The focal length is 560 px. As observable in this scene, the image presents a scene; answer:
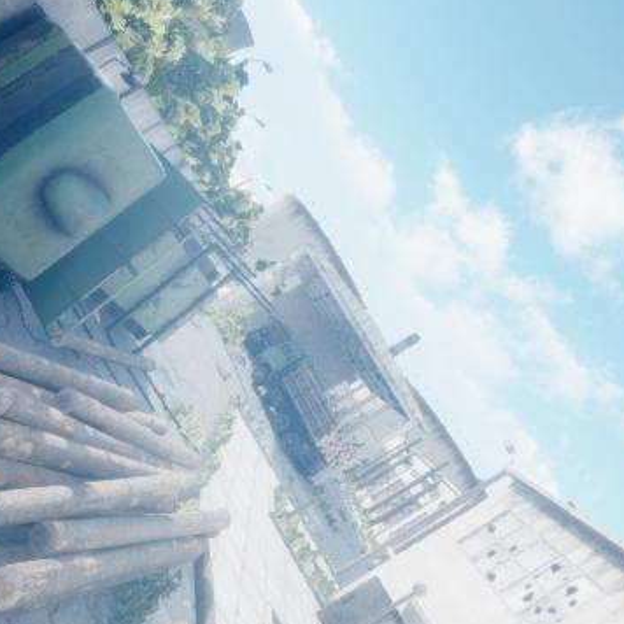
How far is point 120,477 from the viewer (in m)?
7.51

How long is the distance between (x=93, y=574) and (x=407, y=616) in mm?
14121

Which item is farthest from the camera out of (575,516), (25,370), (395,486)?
(395,486)

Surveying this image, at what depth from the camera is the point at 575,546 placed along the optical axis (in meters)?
16.8

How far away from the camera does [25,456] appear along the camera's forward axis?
5.61m

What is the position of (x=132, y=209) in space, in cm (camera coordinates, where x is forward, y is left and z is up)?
(932, 316, 181)

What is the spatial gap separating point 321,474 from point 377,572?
1663cm

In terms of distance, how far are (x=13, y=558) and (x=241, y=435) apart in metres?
17.8

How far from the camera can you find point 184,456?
10978 millimetres

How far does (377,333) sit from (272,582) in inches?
908

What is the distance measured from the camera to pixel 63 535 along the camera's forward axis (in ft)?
18.7

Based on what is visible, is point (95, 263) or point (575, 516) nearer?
point (95, 263)

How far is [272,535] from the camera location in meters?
18.8

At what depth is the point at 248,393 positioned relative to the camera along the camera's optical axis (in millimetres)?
32584

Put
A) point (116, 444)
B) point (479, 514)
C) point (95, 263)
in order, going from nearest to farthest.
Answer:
point (116, 444) → point (95, 263) → point (479, 514)

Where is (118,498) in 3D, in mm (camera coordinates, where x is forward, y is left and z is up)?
(6670, 2307, -2134)

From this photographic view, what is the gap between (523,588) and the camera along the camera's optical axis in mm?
21590

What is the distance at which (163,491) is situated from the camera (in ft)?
25.0

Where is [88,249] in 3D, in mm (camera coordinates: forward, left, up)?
(9123, 3835, 1088)

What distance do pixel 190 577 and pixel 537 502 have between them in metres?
13.3

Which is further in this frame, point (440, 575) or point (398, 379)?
point (398, 379)

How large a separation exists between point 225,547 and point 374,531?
209 ft

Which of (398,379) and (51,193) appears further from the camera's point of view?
(398,379)
